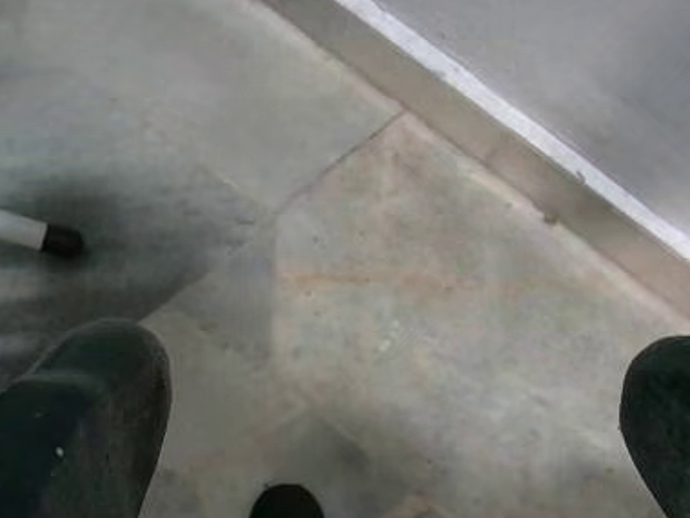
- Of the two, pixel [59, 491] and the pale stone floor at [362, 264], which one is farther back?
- the pale stone floor at [362, 264]
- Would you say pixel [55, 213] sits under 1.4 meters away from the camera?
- yes
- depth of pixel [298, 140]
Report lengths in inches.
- about 27.2 inches
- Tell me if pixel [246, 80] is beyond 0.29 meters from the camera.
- yes
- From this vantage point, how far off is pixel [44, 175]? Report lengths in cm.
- about 68.0 centimeters
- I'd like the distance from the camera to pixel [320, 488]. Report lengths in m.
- about 0.647 meters
